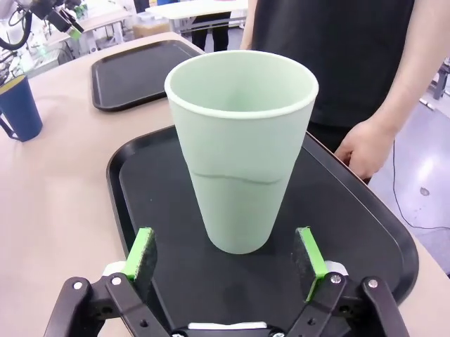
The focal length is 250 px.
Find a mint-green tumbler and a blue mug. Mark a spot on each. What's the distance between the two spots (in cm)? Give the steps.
Mint-green tumbler: pixel (240, 144), depth: about 12.3 cm
Blue mug: pixel (19, 107), depth: about 33.8 cm
Offset in the image plane: about 39.5 cm
Depth offset = 33.8 - 12.3 = 21.5 cm
Total distance = sqrt(offset in the image plane^2 + depth offset^2) = sqrt(39.5^2 + 21.5^2) = 45.0 cm
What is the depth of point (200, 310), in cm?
19.8
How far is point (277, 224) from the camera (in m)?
0.255
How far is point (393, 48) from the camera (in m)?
0.292
